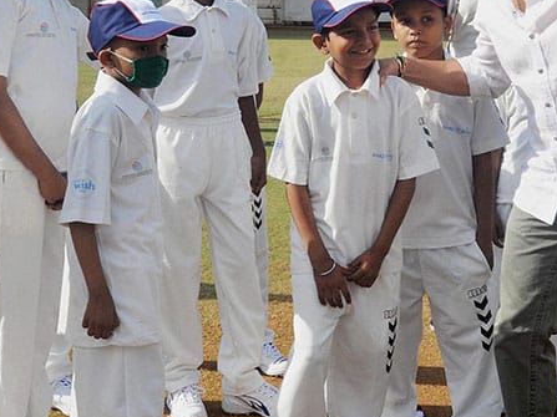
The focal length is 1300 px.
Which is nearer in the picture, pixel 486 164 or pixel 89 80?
pixel 486 164

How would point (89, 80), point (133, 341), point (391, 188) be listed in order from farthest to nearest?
1. point (89, 80)
2. point (391, 188)
3. point (133, 341)

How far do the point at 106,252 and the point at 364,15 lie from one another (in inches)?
59.4

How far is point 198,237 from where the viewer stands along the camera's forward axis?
21.7 ft

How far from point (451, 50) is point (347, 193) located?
1.36m

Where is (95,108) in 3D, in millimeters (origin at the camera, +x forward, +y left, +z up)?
(4741, 654, 359)

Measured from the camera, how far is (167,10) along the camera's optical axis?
6.62 m

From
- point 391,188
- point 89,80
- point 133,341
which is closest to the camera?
point 133,341

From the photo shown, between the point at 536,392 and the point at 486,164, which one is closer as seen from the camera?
the point at 536,392

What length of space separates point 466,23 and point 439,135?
2.26 feet

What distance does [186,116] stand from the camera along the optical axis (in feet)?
21.8

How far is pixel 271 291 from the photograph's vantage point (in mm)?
9084

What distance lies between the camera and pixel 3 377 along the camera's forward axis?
18.2 feet

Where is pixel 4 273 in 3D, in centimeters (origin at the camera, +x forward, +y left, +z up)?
(553, 113, -27)

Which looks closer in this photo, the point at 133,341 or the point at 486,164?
the point at 133,341

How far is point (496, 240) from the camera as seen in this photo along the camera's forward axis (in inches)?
248

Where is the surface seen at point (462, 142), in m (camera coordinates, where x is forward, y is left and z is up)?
(5.93, -0.85, 0.31)

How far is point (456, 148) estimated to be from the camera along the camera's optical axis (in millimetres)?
5911

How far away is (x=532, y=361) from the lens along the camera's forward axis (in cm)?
498

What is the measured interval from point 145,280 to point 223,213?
1942 mm

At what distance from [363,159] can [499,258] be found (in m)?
1.36

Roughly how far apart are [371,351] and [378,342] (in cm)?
5

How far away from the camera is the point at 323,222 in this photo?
544cm
